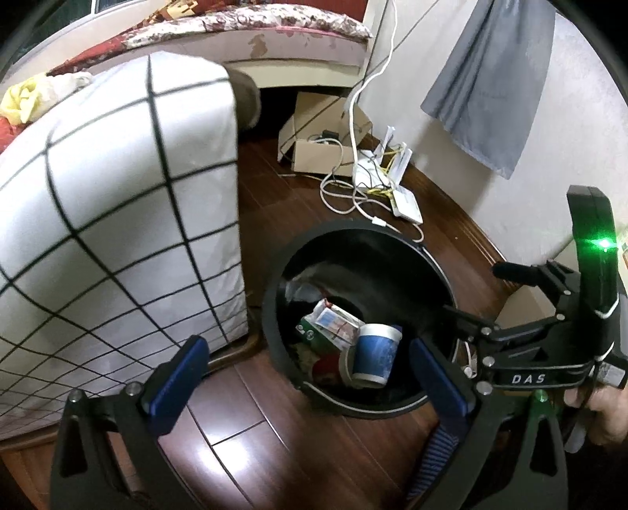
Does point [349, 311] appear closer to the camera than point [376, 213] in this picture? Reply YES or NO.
YES.
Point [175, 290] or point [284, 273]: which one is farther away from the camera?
Point [284, 273].
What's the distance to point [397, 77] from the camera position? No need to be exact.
63 cm.
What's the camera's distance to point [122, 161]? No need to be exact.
6 cm.
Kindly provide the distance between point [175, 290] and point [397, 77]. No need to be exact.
96 cm.
